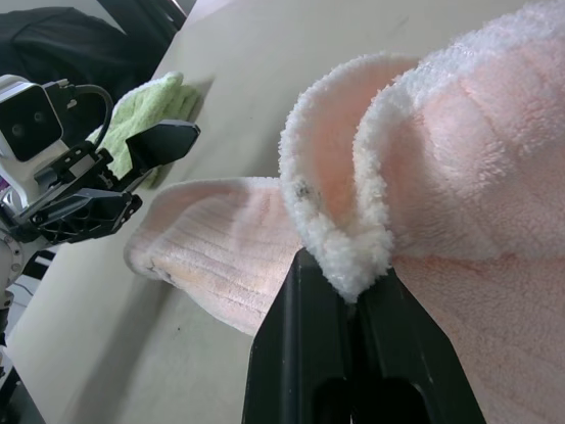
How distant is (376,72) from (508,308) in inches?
2.50

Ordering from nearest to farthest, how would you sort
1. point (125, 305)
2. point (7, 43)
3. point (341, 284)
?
point (341, 284) < point (125, 305) < point (7, 43)

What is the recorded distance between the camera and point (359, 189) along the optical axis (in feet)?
0.249

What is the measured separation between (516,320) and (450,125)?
51mm

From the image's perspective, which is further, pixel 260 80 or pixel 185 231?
pixel 260 80

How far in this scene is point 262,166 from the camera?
1.042 ft

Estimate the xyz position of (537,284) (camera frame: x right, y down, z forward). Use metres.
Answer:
(0.060, 0.017, 0.094)

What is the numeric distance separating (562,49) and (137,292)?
36.5 cm

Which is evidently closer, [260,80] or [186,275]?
[186,275]

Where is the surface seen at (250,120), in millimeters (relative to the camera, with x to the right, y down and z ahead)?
(-29, -85, 372)

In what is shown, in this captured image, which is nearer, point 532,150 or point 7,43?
point 532,150

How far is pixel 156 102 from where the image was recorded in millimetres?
466

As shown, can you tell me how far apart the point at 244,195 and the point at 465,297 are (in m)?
0.200

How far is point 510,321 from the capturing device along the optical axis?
0.309 ft

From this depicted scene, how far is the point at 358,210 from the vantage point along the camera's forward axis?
0.075 metres

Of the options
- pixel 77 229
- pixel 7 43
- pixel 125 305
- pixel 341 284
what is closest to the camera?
pixel 341 284

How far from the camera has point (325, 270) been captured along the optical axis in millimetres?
70

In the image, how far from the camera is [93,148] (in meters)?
0.283

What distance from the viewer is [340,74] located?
0.090m

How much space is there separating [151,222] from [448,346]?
283 millimetres

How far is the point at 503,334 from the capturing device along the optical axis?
0.309ft

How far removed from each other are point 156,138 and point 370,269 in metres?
0.241

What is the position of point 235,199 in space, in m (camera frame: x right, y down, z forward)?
(-0.033, -0.009, 0.284)
